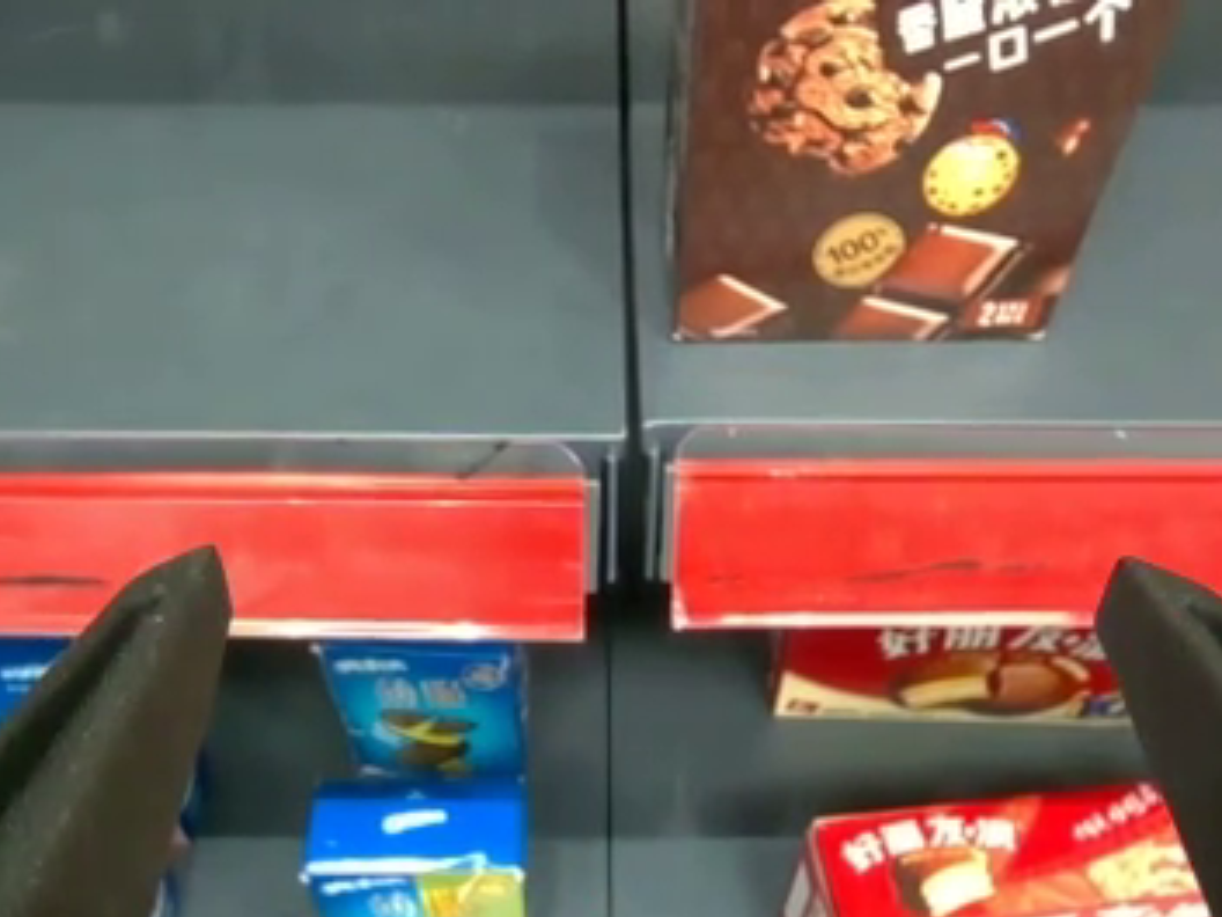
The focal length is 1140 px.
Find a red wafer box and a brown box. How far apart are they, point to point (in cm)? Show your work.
Red wafer box: at (963, 901), depth ≈ 50.8 cm
Brown box: at (900, 126), depth ≈ 22.5 cm
Difference across the image ≈ 24.7 cm
Depth difference = 50.8 - 22.5 = 28.3 cm
Distance = sqrt(difference across the image^2 + depth difference^2) = sqrt(24.7^2 + 28.3^2) = 37.6 cm
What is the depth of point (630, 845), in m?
0.64
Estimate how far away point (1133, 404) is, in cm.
25.9
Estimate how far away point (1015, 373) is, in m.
0.27
